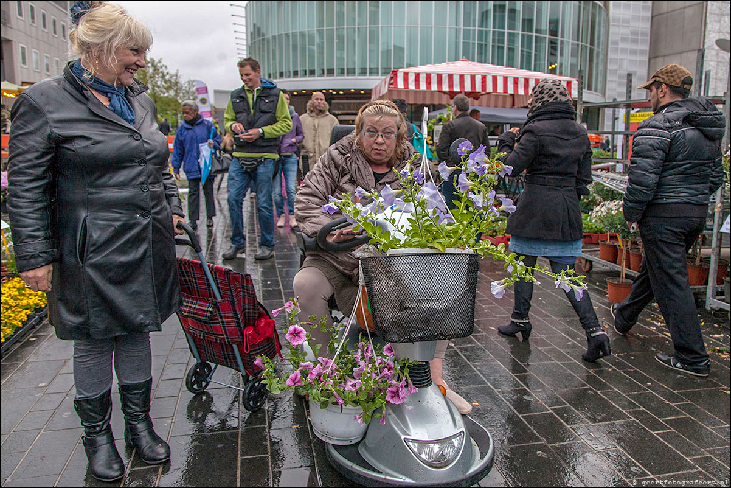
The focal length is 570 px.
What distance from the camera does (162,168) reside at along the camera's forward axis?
285 centimetres

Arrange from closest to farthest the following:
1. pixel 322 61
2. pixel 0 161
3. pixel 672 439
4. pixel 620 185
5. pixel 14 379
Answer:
pixel 672 439, pixel 14 379, pixel 620 185, pixel 0 161, pixel 322 61

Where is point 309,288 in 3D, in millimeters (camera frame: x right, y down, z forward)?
(-295, 234, 3031)

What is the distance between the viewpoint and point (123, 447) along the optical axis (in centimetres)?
298

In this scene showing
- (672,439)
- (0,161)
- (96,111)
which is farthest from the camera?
(0,161)

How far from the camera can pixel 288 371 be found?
402 centimetres

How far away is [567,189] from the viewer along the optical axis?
443 cm

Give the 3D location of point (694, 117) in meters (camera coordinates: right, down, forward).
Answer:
(2.34, -0.90, 4.07)

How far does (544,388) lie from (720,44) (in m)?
5.72

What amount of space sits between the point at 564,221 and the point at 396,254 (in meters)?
2.67

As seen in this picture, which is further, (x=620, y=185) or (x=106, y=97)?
(x=620, y=185)

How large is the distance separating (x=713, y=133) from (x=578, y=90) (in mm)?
3991

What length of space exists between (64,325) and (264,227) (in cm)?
459

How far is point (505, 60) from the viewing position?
42.1 m

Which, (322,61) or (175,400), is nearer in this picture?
(175,400)

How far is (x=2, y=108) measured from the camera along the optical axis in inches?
953

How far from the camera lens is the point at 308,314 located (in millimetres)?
3055

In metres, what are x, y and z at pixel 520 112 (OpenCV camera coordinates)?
(5.30, -4.49, 19.50)

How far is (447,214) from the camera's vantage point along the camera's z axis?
2.27m

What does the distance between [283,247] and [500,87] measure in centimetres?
529

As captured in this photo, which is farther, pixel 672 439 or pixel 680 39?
pixel 680 39

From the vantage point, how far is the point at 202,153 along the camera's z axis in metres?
8.26

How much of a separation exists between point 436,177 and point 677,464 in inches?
77.9
